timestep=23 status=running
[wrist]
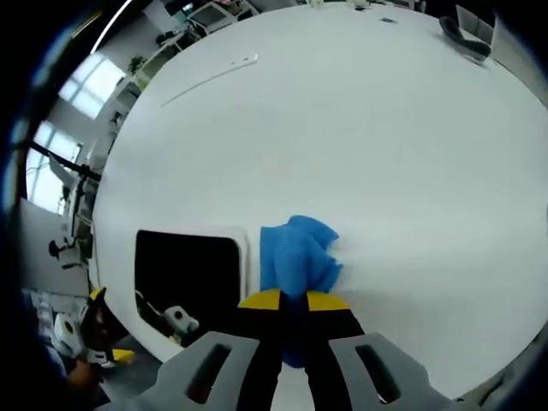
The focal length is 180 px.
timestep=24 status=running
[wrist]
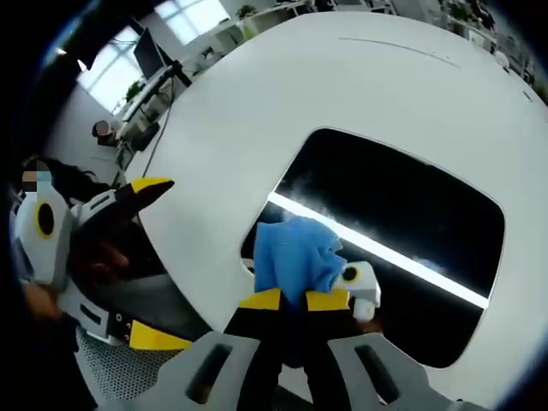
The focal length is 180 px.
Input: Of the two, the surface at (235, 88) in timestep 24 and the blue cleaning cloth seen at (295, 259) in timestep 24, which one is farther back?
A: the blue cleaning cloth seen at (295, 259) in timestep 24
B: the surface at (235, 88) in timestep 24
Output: B: the surface at (235, 88) in timestep 24
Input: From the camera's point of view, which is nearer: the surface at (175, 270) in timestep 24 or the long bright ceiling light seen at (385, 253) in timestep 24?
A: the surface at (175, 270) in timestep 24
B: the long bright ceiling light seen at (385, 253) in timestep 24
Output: B: the long bright ceiling light seen at (385, 253) in timestep 24
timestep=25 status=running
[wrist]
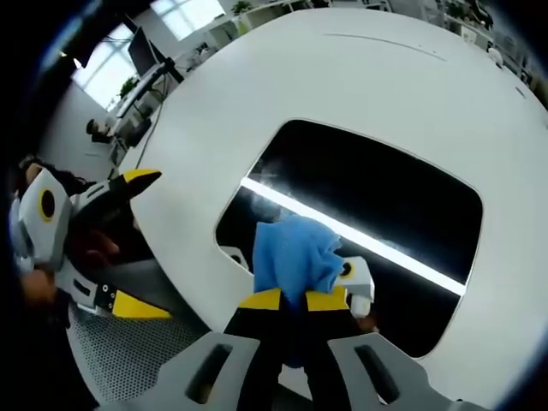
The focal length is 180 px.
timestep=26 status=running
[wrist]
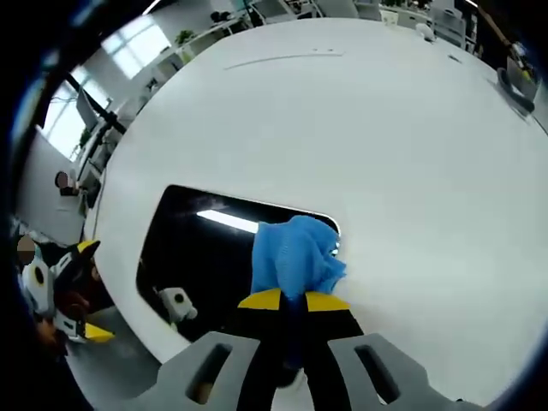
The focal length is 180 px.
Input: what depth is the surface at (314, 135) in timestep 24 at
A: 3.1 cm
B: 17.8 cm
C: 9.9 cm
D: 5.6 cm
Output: B: 17.8 cm
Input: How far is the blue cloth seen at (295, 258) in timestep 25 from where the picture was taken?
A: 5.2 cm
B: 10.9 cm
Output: B: 10.9 cm
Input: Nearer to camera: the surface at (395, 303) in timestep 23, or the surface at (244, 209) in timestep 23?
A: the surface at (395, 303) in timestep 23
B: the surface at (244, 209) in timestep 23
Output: A: the surface at (395, 303) in timestep 23
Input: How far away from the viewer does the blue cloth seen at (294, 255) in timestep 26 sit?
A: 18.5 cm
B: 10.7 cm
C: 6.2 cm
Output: B: 10.7 cm
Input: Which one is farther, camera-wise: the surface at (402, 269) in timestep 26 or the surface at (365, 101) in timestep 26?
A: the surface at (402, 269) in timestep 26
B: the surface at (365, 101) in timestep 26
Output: B: the surface at (365, 101) in timestep 26
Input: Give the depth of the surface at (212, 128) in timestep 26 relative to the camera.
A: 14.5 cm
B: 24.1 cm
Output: B: 24.1 cm
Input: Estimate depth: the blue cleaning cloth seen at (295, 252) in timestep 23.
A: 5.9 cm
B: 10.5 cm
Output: B: 10.5 cm
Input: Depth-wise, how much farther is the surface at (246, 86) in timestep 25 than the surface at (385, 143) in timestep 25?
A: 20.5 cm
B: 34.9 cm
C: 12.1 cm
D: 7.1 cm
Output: C: 12.1 cm
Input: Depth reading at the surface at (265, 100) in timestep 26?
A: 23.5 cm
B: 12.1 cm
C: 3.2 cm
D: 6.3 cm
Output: A: 23.5 cm
